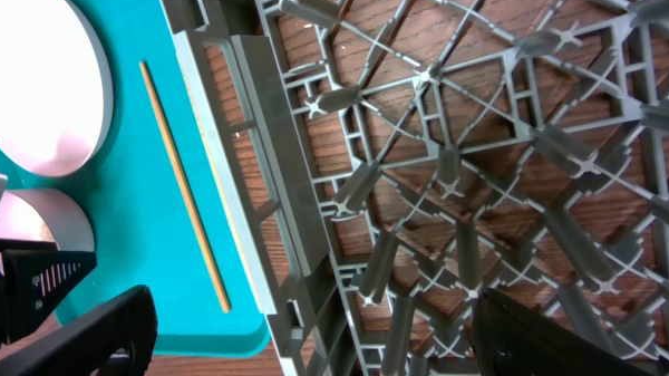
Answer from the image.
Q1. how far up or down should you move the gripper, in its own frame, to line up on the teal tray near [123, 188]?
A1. Down by 9.1 cm.

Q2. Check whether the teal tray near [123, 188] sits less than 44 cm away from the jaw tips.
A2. Yes.

